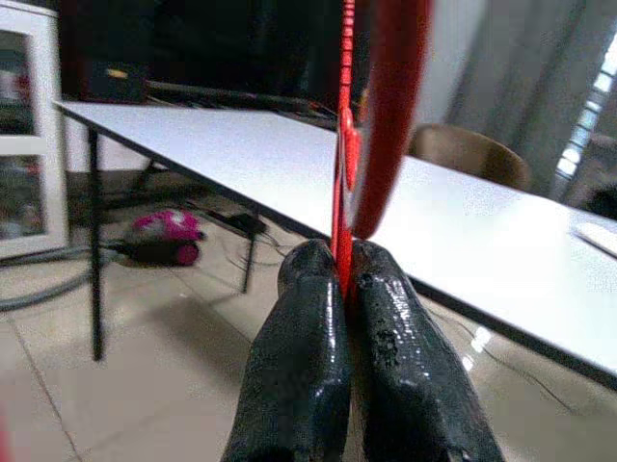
**please estimate depth for the spot at pixel (6, 79)
[inches] Format: JSON**
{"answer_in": 45.7}

**I want to know how far the spot at pixel (340, 316) is from the camera. [inches] Format: JSON**
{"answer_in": 2.7}

**depth of the spot at pixel (291, 338)
[inches] Format: JSON**
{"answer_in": 2.5}

**What's the depth to the spot at pixel (373, 157)? [inches] Format: JSON**
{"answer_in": 2.7}

**Distance, the spot at pixel (29, 376) to the spot at pixel (340, 316)? [inches] Format: JSON**
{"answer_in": 45.4}

